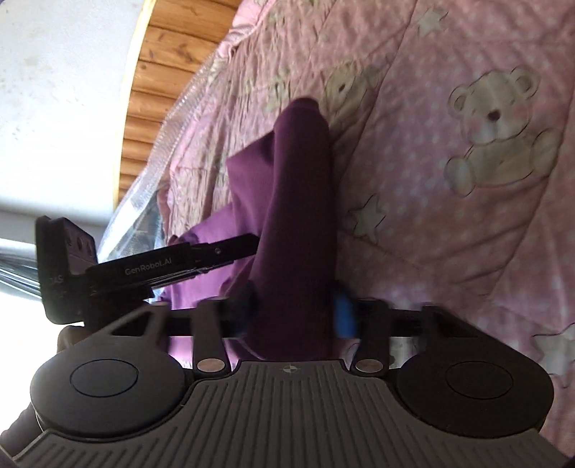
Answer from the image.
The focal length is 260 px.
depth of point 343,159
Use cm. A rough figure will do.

Looks like 20 centimetres.

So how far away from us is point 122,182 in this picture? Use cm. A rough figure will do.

Maybe 87 centimetres.

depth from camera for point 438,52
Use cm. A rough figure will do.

Close to 12 centimetres.

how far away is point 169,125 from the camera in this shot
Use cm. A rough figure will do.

It's roughly 61 centimetres from the lens.

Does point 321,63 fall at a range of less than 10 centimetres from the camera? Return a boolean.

False

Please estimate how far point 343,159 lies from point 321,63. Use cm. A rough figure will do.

Just about 12 centimetres.

